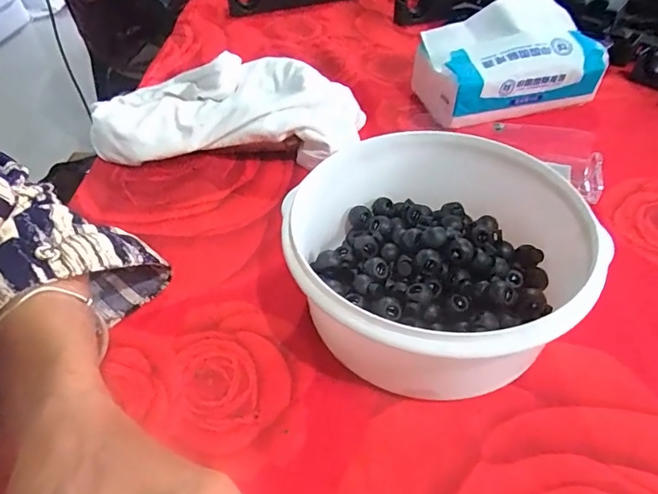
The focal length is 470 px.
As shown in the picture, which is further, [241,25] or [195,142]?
[241,25]

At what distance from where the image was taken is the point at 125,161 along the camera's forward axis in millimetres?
404

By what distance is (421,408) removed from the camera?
0.839 ft

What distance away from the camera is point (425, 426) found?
0.819 feet

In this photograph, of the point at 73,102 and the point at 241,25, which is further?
the point at 73,102

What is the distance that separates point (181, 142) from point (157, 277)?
0.444 ft

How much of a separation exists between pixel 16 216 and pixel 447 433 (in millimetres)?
266

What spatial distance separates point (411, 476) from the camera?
0.760 feet

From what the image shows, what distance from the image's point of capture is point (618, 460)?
0.23 m

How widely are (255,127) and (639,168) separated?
0.32 m

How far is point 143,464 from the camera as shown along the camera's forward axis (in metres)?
0.16

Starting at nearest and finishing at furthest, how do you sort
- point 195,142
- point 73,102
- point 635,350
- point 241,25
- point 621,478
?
point 621,478 < point 635,350 < point 195,142 < point 241,25 < point 73,102

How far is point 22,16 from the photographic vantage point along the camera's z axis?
173.3cm

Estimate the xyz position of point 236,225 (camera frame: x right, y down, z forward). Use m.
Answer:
(-0.071, -0.016, 0.365)

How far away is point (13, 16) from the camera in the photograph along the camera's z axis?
1.71m

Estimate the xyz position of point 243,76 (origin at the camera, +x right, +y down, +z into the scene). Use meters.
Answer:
(-0.077, -0.154, 0.426)

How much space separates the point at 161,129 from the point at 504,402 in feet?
1.09

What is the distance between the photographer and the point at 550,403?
0.827 ft

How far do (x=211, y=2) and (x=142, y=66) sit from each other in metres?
0.23

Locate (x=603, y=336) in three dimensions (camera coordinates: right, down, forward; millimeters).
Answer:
(163, 53, 280)

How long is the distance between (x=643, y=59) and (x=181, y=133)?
18.40 inches

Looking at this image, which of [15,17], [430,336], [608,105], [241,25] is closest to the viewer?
[430,336]

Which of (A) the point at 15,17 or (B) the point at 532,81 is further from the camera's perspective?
(A) the point at 15,17
